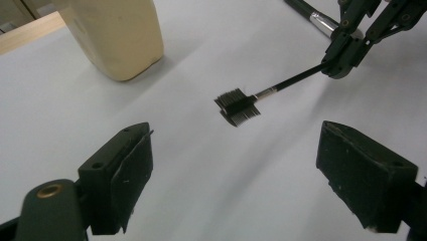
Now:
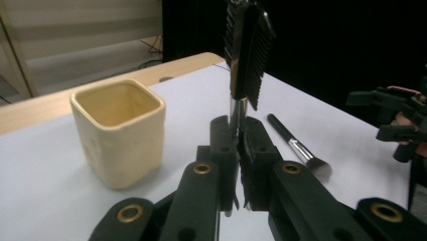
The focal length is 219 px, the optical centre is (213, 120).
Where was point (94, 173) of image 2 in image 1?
[100, 72]
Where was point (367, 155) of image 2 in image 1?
hidden
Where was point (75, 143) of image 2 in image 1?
[78, 49]
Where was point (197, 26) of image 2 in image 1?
out of view
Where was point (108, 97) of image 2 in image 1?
out of view
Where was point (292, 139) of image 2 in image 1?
[313, 12]
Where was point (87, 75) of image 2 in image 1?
hidden
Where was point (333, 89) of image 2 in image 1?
out of view
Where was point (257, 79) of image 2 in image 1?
moved
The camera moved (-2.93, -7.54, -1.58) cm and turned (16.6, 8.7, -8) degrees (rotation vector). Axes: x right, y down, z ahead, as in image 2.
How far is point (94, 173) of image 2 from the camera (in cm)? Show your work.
Match in image 1: (100, 72)
Lens distortion: small
With the camera's turn undone = (100, 72) rotated by (-16.6, -8.7, 8) degrees = (63, 116)
Shift in y = 116 - 173 = -57 px
Pixels from centre = 116 - 120 = -4 px
Depth = (focal length * move down - pixels from centre * move ahead) / shift = (219 * (-7.54) - (-4) * (-1.58)) / (-57) = (-1651.26 - 6.32) / (-57) = -1657.58 / (-57) = 29.1 cm
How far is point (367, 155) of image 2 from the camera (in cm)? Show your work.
Match in image 1: hidden, so can't triangulate
Depth by eye ~ 42.9 cm
